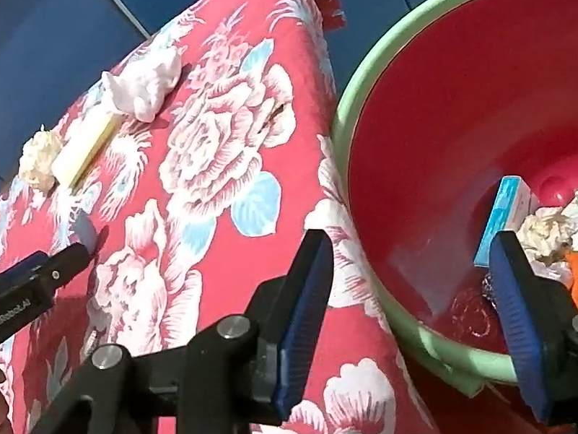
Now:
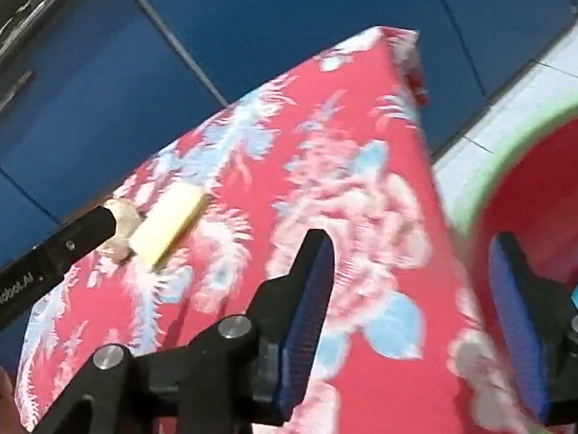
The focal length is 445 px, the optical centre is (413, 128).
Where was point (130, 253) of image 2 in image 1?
[54, 183]
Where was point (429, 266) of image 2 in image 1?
[293, 140]
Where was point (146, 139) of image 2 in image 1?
[79, 82]
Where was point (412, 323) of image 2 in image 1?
[272, 200]
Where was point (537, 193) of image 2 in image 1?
[431, 86]
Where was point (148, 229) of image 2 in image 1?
[67, 154]
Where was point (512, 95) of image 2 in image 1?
hidden
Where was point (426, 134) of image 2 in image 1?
hidden
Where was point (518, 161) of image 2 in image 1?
[403, 48]
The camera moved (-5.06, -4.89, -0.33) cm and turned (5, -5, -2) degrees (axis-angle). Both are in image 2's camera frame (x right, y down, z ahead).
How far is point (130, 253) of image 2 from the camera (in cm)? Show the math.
Same point in image 1: (54, 183)
Lens distortion: too large to triangulate
Depth: about 36.8 cm
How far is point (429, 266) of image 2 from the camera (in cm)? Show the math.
Same point in image 1: (293, 140)
Lens distortion: small
Without the rotation = (293, 140) rotated by (-5, 5, 2) degrees = (332, 175)
Parallax in x = 332 - 429 = -97 px
Pixels from centre = 332 - 413 = -81 px
Depth = (focal length * move right - pixels from centre * move ahead) / parallax = (445 * (-5.06) - (-81) * (-0.33)) / (-97) = (-2251.7 - 26.73) / (-97) = -2278.43 / (-97) = 23.5 cm
